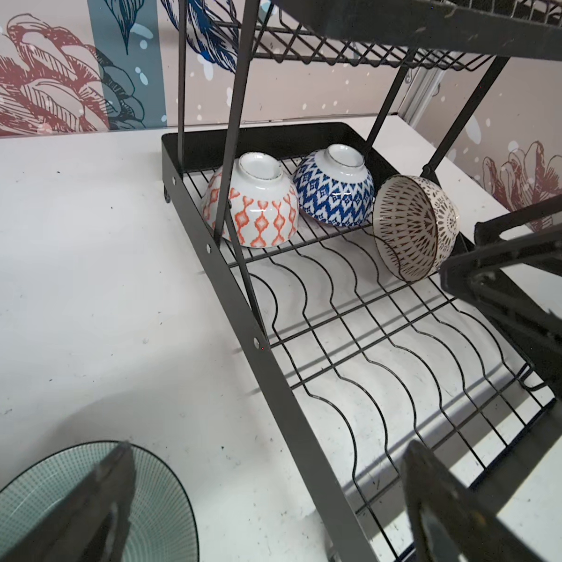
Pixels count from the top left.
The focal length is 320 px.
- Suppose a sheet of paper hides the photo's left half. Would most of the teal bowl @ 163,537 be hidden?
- Yes
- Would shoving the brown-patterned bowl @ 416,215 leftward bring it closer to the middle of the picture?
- Yes
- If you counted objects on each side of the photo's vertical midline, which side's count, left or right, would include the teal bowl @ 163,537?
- Left
